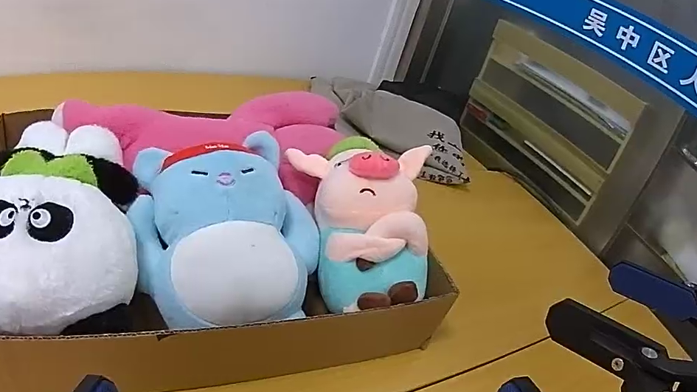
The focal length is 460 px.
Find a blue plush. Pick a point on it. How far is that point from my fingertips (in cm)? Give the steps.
Where the fingertips would meet: pixel (306, 364), depth ≈ 13.1 cm
Blue plush: pixel (226, 241), depth ≈ 34.5 cm
Forward = object depth − fingertip depth = 34.5 − 13.1 = 21.4 cm
Right of the fingertips ≈ -6.2 cm
Down from the fingertips ≈ -3.8 cm
Straight-line distance = √(forward² + right² + down²) = √(21.4² + (-6.2)² + (-3.8)²) = 22.6 cm
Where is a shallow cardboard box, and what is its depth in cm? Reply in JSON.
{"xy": [152, 358], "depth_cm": 30.4}
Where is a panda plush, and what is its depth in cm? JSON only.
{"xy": [37, 252], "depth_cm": 27.2}
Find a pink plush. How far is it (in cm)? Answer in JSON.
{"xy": [299, 118], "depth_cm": 52.7}
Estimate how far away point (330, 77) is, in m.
1.069
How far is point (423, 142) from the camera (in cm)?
79.7
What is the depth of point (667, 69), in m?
0.561
